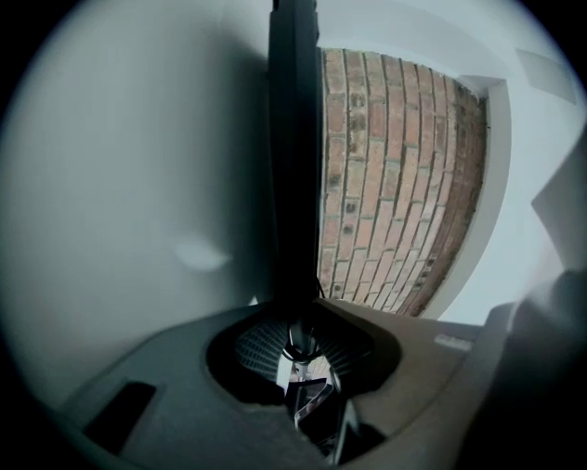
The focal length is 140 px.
the depth at the point at [364, 254]? 53.4 cm
Which sits further from the lens, the point at [366, 227] or the point at [347, 171]? the point at [366, 227]
How far off is the brick wall at [387, 182] from whoever took this picture? 39.6 cm
